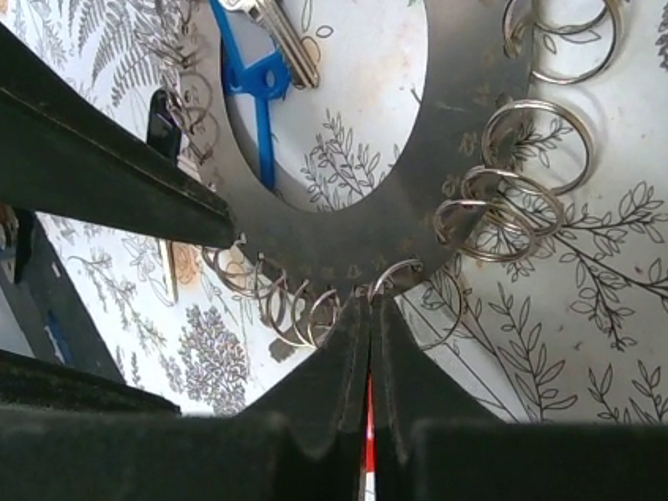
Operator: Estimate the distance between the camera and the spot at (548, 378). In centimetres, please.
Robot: That's 14.2 cm.
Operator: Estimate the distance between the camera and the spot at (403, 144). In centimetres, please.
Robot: That's 15.9 cm.
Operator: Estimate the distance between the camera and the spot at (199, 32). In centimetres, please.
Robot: That's 21.6 cm.
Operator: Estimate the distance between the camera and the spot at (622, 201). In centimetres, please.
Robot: That's 11.9 cm.
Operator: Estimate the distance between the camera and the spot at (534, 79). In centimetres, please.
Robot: That's 12.8 cm.
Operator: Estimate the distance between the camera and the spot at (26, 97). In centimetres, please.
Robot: That's 11.4 cm.
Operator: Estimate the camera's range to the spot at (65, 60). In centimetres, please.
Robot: I'd say 31.3 cm.
